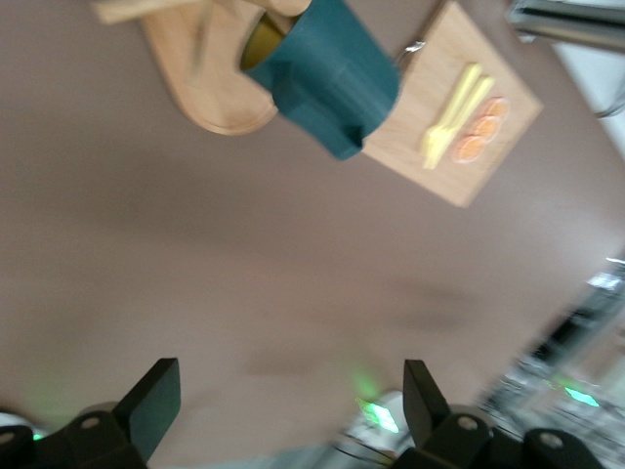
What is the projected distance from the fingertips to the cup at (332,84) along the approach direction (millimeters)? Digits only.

93

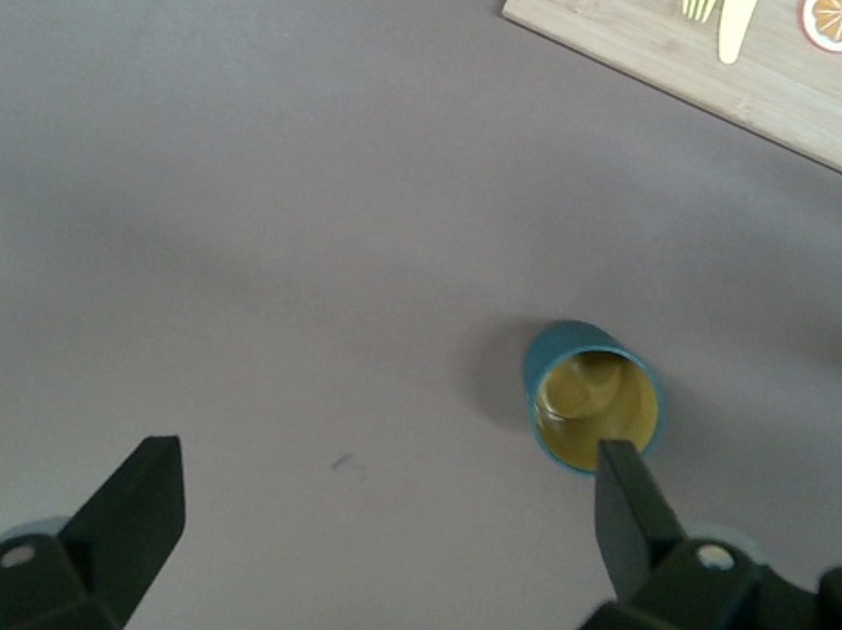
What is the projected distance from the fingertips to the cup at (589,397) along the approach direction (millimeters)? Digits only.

353

